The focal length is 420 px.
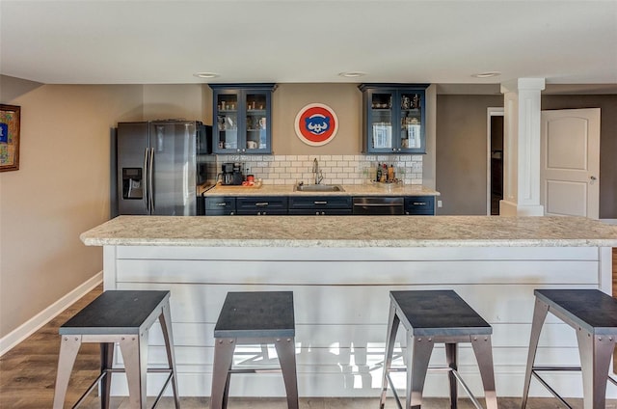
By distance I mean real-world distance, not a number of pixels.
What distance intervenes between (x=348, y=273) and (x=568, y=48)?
1836 mm

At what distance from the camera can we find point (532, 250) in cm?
226

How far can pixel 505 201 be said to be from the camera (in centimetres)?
394

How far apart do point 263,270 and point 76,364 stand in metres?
1.50

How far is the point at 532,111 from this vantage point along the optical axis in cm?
360

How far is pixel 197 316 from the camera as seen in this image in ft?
7.54

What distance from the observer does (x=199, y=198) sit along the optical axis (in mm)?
4492

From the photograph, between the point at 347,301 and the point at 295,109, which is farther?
the point at 295,109

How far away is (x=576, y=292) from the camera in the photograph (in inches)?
76.0

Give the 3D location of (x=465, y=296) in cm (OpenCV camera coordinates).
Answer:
(85, 50, 228)

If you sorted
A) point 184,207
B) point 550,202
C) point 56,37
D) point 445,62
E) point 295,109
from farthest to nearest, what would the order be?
point 550,202
point 295,109
point 184,207
point 445,62
point 56,37

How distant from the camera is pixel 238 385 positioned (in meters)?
2.36

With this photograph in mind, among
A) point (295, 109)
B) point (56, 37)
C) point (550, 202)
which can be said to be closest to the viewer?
point (56, 37)

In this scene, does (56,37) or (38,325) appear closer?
(56,37)

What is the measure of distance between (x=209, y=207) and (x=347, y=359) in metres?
2.70

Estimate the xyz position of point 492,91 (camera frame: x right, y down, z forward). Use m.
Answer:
(2.60, -1.60, 5.96)

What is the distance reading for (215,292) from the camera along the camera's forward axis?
228cm

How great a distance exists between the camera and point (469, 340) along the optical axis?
5.38 feet

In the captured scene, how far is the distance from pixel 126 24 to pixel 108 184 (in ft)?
9.52

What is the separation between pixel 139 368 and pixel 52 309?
243 cm

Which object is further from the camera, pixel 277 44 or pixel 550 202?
pixel 550 202

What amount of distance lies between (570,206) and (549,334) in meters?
4.96

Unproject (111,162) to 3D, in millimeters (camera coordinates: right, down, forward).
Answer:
(-2103, -447, 4488)
